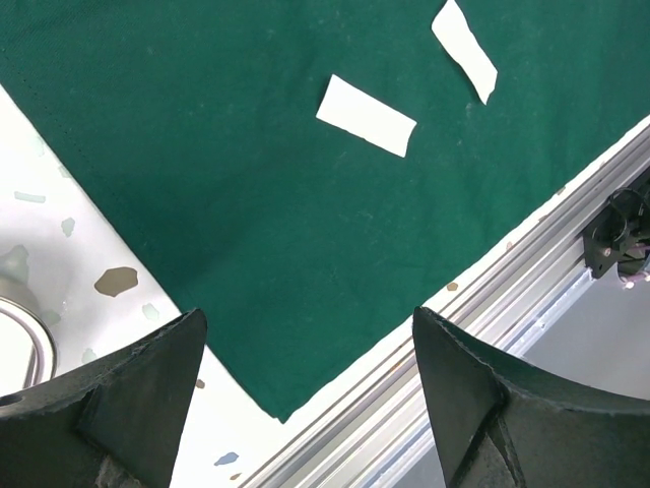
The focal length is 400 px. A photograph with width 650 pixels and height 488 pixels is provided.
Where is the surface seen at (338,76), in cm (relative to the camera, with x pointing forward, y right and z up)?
(21.8, 0.4, 9.4)

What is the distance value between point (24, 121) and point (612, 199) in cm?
48.9

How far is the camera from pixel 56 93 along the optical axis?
15.9 cm

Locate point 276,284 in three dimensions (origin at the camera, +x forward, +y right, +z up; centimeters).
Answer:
(23.6, -3.3, -2.2)

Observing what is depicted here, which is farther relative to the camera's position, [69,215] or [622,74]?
[622,74]

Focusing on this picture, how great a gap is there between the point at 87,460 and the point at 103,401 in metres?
0.010

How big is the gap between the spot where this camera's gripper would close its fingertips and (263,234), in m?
0.087

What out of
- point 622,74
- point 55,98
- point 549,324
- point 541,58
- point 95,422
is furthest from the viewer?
point 549,324

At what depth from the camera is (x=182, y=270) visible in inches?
8.10

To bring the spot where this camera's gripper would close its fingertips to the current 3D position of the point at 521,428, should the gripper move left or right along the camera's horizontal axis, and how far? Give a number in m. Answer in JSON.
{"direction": "right", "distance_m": 0.041}

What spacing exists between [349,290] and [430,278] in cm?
7.3

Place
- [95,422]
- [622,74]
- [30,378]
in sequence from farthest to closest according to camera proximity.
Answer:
[622,74]
[30,378]
[95,422]

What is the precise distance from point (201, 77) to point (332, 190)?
0.306 feet

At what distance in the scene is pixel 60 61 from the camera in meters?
0.157

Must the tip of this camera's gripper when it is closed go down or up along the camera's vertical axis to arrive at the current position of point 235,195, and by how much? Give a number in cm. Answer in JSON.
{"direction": "up", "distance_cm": 5.2}

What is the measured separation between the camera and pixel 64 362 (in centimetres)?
19.1

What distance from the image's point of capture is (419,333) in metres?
0.139

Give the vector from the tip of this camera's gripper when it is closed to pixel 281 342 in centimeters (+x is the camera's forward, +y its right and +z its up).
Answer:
(10.2, -2.3, -3.5)

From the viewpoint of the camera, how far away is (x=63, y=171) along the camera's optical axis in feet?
0.555

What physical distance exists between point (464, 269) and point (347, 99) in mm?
172

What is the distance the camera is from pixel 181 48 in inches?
6.95

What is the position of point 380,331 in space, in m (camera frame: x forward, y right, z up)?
(0.291, 0.036, -0.062)

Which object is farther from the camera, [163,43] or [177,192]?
[177,192]

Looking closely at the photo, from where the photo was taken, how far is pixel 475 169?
0.968ft

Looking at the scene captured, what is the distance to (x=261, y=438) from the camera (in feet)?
0.878

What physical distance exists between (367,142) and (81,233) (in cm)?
15.9

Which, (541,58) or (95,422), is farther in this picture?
(541,58)
